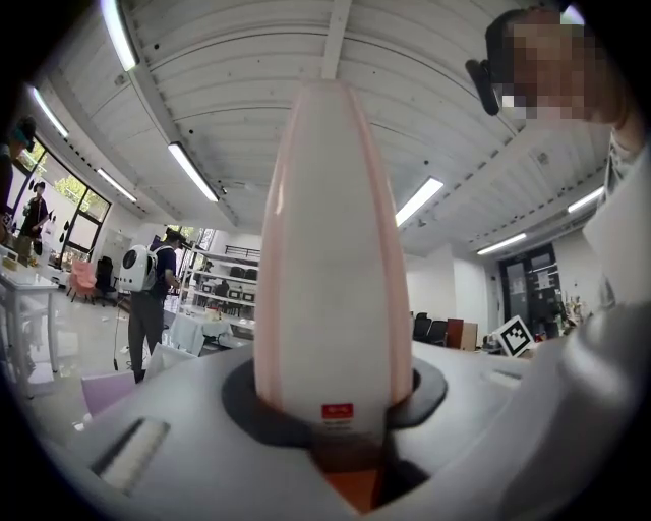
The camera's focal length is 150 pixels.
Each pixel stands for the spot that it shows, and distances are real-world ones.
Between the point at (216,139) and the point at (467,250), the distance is 5.6 m.
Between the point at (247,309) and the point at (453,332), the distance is 5.9 m.
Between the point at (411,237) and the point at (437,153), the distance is 2.3 m.
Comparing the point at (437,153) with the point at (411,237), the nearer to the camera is the point at (437,153).
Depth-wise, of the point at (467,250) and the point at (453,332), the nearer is the point at (453,332).
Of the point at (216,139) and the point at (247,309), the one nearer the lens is the point at (216,139).
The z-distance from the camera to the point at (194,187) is 2.2 m.
